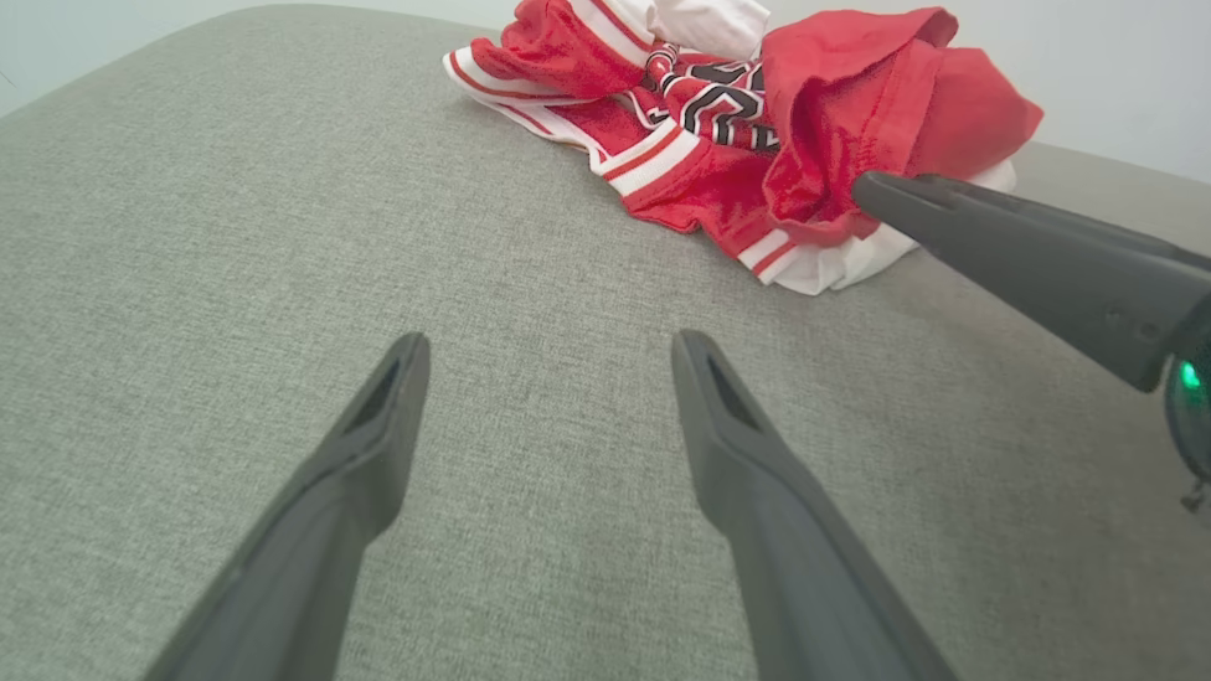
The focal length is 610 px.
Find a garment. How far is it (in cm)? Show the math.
Location: (733, 119)
Edges: (444, 58), (1014, 181)
Size in pixels = √((1014 - 444)² + (181 - 58)²) = 583 px
Physical size ≈ 26.2 cm
Distance = focal length × physical size / size in pixels = 610 × 26.2 / 583 = 27.4 cm
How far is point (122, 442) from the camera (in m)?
0.171
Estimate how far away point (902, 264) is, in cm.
24.5
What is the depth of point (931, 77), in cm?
21.3
